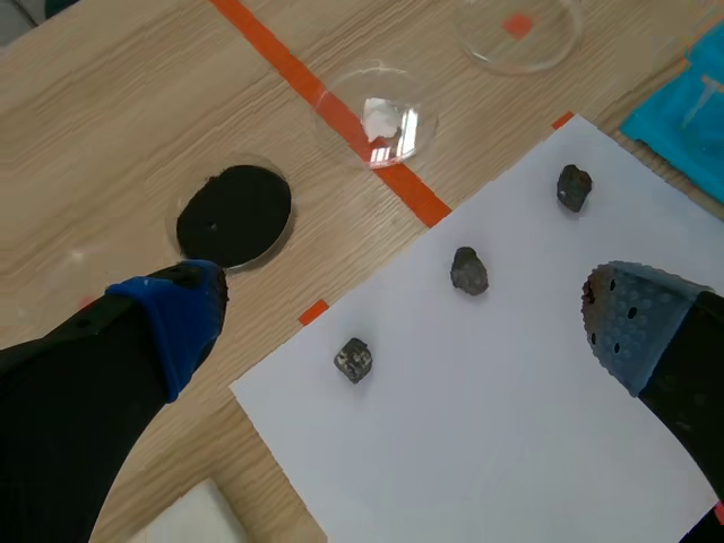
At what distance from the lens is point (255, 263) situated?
0.963ft

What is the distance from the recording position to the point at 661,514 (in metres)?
0.222

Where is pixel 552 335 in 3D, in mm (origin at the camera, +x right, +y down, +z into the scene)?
(108, 32, 258)

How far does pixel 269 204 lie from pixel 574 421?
9.06 inches

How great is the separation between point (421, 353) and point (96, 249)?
0.236 meters

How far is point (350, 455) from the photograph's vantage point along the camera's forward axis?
246 millimetres

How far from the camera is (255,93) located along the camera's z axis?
345mm

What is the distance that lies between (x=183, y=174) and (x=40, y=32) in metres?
0.226

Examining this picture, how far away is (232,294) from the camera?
288 mm

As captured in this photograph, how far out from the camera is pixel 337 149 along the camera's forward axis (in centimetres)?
31.8

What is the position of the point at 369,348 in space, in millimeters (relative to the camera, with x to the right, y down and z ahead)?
(2, 41, 266)

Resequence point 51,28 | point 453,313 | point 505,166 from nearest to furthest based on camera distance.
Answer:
point 453,313, point 505,166, point 51,28

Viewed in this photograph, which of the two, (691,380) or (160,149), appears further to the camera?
(160,149)

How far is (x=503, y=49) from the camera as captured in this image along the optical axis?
334 mm

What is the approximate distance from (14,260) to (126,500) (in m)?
0.192

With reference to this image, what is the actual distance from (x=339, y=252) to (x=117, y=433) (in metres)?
0.218

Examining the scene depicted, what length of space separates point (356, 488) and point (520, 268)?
160 millimetres

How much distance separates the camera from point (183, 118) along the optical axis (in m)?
0.344

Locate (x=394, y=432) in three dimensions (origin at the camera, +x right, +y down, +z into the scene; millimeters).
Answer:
(16, 85, 248)

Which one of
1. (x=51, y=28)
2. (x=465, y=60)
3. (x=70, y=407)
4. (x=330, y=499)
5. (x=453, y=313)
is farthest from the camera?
(x=51, y=28)

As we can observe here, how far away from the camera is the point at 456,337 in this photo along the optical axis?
263 mm

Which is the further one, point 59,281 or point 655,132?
point 59,281
